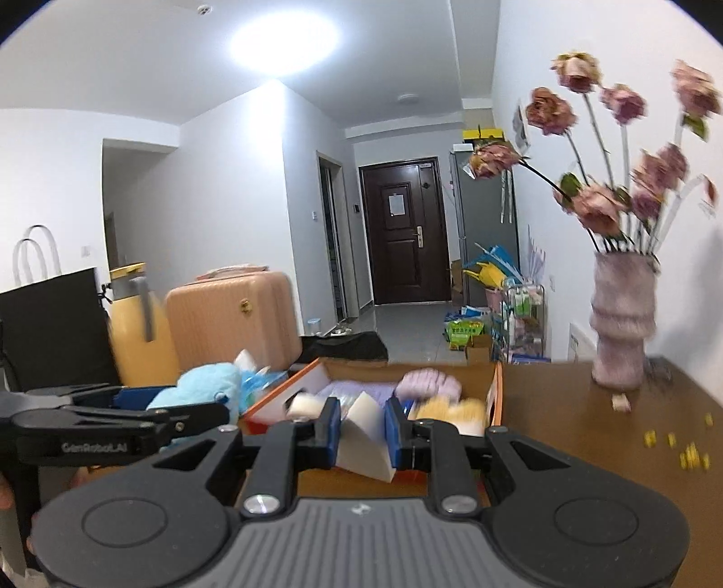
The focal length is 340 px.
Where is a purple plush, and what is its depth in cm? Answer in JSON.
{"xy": [429, 382], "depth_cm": 51.4}
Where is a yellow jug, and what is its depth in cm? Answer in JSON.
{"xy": [136, 335], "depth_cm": 54.4}
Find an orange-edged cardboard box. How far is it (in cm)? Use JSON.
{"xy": [497, 389], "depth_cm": 42.2}
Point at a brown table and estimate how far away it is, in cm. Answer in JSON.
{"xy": [565, 430], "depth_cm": 40.2}
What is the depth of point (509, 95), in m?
1.903
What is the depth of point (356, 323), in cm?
425.6
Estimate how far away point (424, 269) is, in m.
4.789
